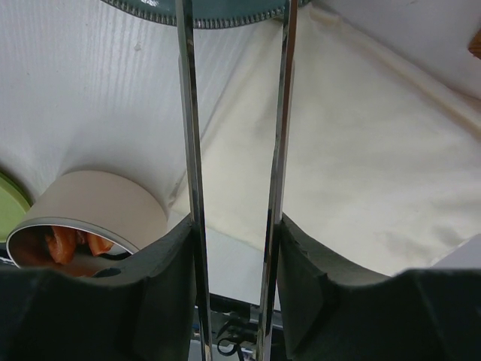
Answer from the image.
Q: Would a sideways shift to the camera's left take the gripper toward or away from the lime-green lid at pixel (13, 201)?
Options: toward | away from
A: toward
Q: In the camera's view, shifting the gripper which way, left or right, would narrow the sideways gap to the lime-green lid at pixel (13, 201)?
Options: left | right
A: left
